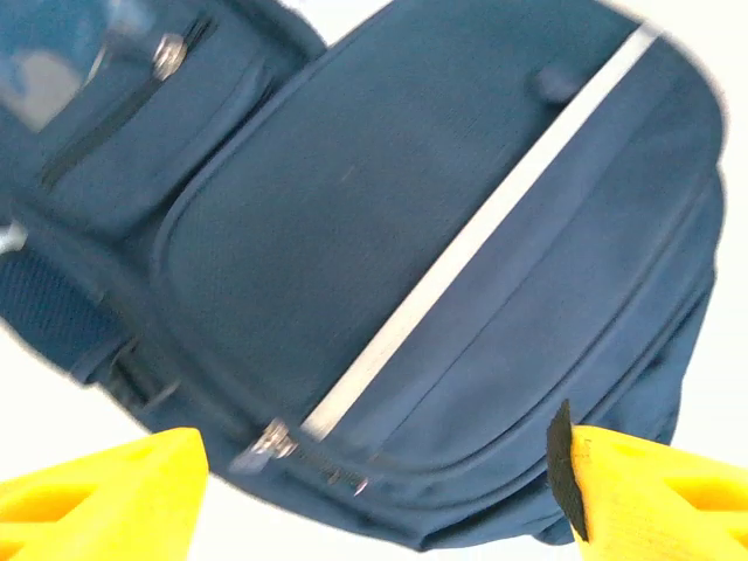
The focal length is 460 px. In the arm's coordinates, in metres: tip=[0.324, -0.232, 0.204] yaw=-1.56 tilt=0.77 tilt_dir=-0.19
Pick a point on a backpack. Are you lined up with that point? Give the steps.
Backpack: at (354, 257)
Where the gripper would land if lowered straight down: (341, 431)
Offset right in the picture ≈ 0.003 m
Offset up in the picture ≈ 0.067 m
Picture right, in the arm's axes = (cos(yaw), sin(yaw)) = (cos(-1.56), sin(-1.56)) = (0.011, -1.000)
Picture up, in the arm's axes = (-sin(yaw), cos(yaw)) = (1.000, 0.011)
Move = offset right × picture right + offset up × picture up = 0.003 × (0.011, -1.000) + 0.067 × (1.000, 0.011) = (0.067, -0.002) m
New position = tip + move = (0.324, -0.232) + (0.067, -0.002) = (0.391, -0.234) m
Length of the move = √(0.067² + (-0.002)²) = 0.067 m
Lined up (within 0.02 m)? 0.067 ≥ 0.02, so no
